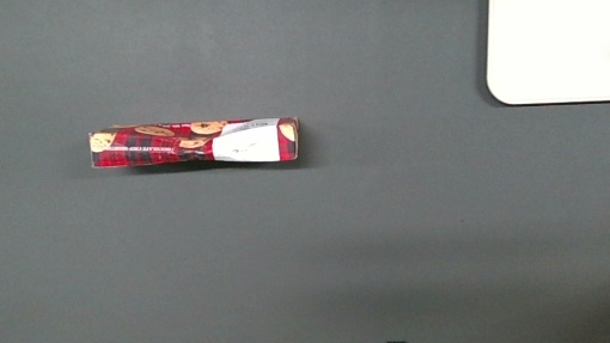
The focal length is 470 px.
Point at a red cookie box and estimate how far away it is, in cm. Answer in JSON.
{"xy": [194, 144], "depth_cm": 52.8}
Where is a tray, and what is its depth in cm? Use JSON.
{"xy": [565, 22], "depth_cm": 55.2}
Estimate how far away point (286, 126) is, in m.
0.527
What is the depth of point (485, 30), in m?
0.554
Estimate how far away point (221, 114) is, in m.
0.586
